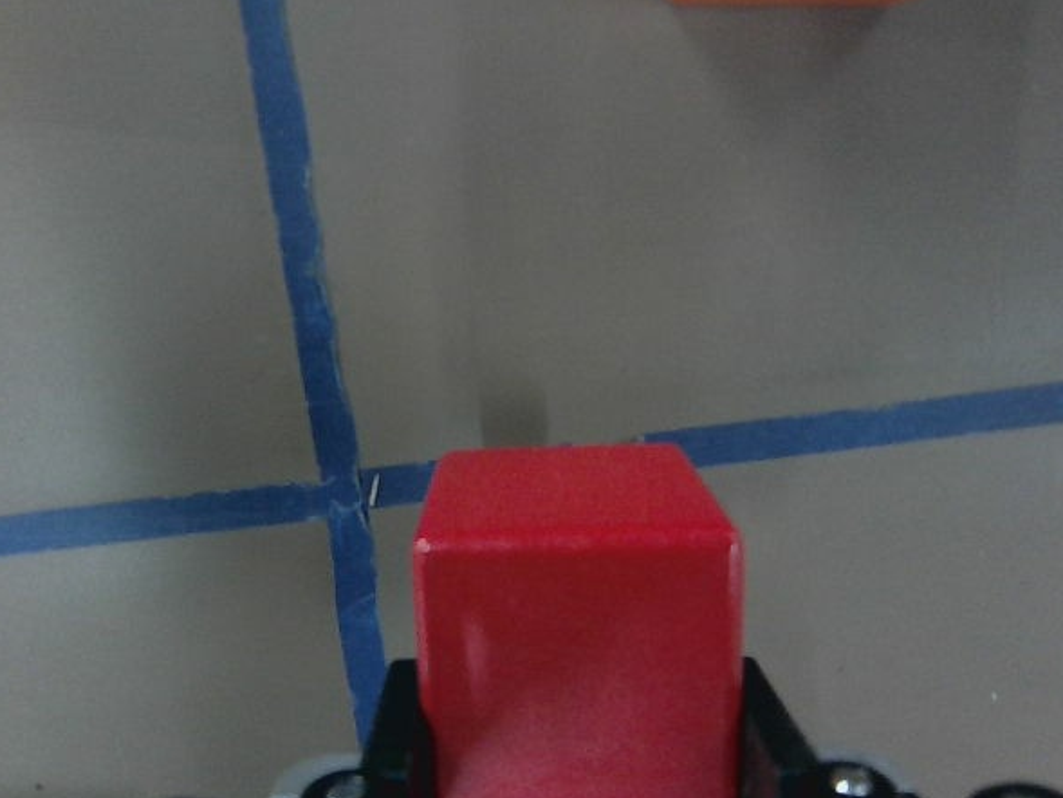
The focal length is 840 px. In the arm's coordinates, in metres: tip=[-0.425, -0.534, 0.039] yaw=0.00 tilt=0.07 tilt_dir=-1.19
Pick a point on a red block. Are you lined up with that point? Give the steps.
Red block: pixel (578, 571)
Where the gripper would land: (569, 704)
Error right in the image ≈ -0.001 m
Error up in the image ≈ 0.036 m
Image right, in the arm's axes = (cos(yaw), sin(yaw)) = (cos(0.00), sin(0.00)) = (1.000, 0.000)
Image up, in the arm's axes = (-sin(yaw), cos(yaw)) = (0.000, 1.000)
Move = error right × image right + error up × image up = -0.001 × (1.000, 0.000) + 0.036 × (0.000, 1.000) = (-0.001, 0.036) m
Goal = tip + move = (-0.425, -0.534) + (-0.001, 0.036) = (-0.426, -0.498) m
Length of the move = √((-0.001)² + 0.036²) = 0.036 m
Lined up (within 0.02 m)? 0.036 ≥ 0.02, so no
